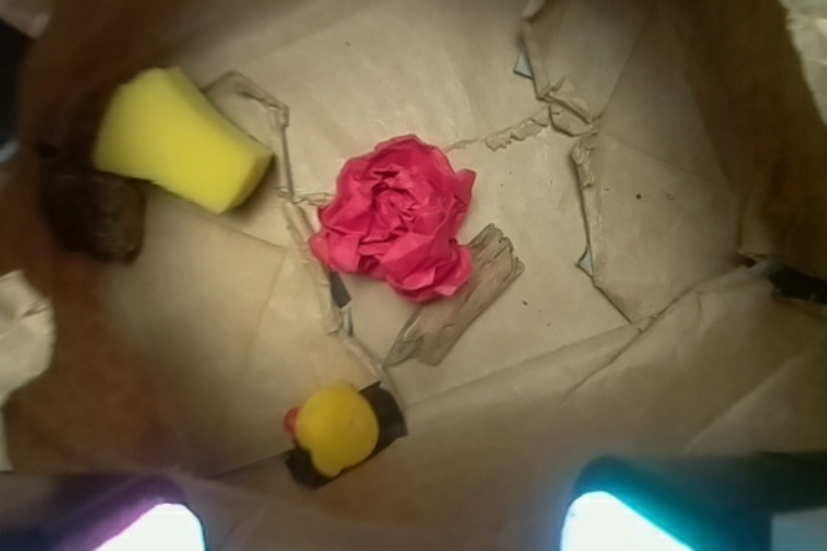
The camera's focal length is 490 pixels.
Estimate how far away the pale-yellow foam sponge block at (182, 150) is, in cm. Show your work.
Real size ~ 3.8 cm
Opposite edges: (167, 191), (203, 95)
Size in pixels = sqrt((203 - 167)**2 + (191 - 95)**2) = 103 px
Distance from the camera = focal length * real size / size in pixels = 490 * 3.8 / 103 = 18.1 cm
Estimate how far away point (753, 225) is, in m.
0.17
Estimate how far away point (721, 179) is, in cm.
18.0
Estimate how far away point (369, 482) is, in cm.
19.4
